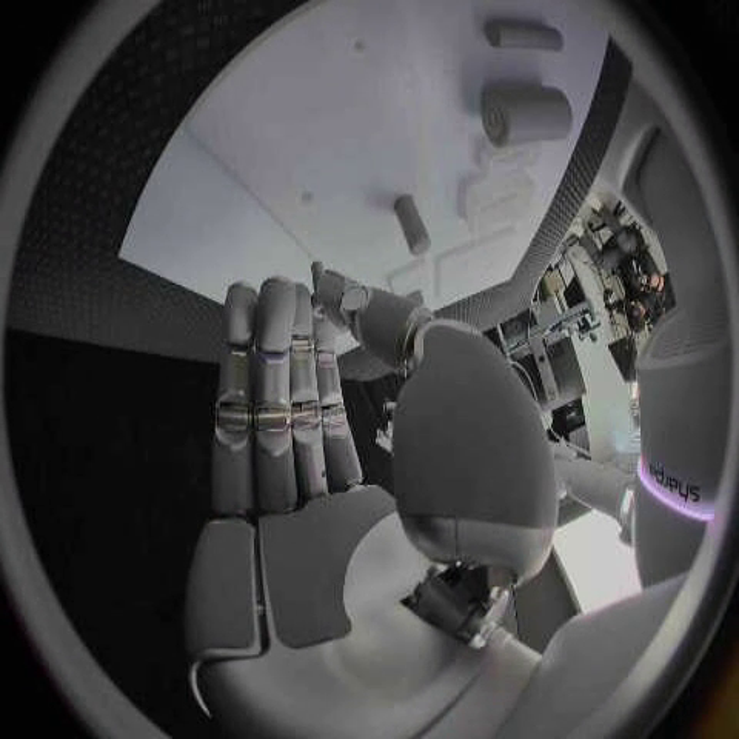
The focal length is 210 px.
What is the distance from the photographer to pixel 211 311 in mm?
192

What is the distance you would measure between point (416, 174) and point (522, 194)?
132mm

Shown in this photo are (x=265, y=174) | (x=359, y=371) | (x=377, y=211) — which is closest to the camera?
(x=265, y=174)

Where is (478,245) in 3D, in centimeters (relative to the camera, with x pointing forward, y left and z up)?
(22.3, -14.4, 12.6)

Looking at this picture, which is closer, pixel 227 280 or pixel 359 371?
pixel 227 280

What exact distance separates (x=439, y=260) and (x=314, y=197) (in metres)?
0.171

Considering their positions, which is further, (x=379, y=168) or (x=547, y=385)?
(x=547, y=385)

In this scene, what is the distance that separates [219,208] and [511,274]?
0.437 meters

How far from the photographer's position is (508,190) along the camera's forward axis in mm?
146

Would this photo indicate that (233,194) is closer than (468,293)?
Yes

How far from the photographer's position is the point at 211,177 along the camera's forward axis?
8.6 cm

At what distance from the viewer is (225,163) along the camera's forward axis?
0.083 m

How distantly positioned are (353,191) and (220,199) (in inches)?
3.69

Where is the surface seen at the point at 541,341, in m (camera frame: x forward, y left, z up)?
(0.942, -1.024, 0.131)

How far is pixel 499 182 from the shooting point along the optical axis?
138 mm

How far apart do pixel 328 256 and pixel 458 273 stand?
0.194 meters

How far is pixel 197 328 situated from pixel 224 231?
5.33 inches

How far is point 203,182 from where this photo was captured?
86 mm

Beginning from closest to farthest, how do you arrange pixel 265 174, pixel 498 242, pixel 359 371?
pixel 265 174 → pixel 498 242 → pixel 359 371

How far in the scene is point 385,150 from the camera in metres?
0.108

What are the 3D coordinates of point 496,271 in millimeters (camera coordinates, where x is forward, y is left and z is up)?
(294, -223, 132)

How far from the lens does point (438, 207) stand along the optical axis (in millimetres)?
161

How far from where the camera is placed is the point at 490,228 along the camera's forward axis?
19.5 centimetres
